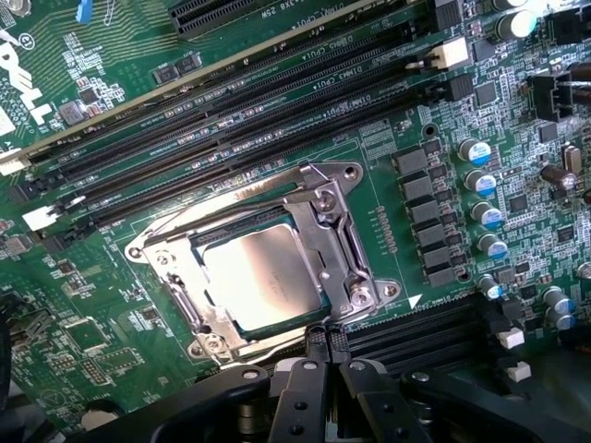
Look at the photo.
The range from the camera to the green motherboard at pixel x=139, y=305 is 6.4 inches.
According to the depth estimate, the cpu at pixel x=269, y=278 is 5.8 inches from the camera.
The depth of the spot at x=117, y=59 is 4.8 inches.
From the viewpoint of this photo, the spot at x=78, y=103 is 5.0 inches away.
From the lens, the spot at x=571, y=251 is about 6.0 inches away.
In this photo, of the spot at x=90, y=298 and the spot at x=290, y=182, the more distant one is the spot at x=90, y=298.
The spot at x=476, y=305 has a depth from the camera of 6.1 inches.
